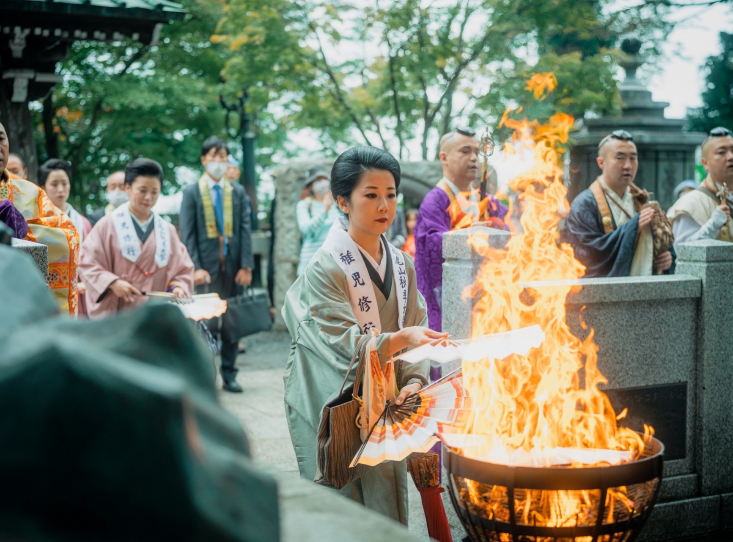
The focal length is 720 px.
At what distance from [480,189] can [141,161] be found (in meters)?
2.74

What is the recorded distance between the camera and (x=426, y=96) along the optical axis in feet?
42.8

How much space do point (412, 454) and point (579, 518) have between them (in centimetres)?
81

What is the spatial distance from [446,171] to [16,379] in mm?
4969

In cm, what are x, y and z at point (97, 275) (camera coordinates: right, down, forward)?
(-216, 3, 580)

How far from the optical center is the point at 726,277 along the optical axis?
454 centimetres

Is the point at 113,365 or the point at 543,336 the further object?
the point at 543,336

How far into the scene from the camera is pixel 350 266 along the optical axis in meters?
3.40

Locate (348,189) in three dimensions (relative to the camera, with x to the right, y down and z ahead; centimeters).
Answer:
(-8, -38, 341)

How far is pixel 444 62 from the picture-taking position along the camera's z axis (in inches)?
477

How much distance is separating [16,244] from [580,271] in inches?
135

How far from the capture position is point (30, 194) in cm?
428

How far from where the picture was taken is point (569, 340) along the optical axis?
3955 mm

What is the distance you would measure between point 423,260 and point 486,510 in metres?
2.81

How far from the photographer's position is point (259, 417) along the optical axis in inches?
265

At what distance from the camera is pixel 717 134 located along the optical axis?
616cm

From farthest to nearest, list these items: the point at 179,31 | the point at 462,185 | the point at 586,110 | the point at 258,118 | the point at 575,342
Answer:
1. the point at 258,118
2. the point at 179,31
3. the point at 586,110
4. the point at 462,185
5. the point at 575,342

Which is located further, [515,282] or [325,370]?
[515,282]

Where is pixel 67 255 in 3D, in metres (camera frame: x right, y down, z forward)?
(-1.81, -0.09, 4.37)

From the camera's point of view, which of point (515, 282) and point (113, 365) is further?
point (515, 282)

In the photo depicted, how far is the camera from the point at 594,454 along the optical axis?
9.52ft

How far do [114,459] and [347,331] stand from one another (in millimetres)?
2295

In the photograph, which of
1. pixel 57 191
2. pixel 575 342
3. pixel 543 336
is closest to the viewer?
pixel 543 336
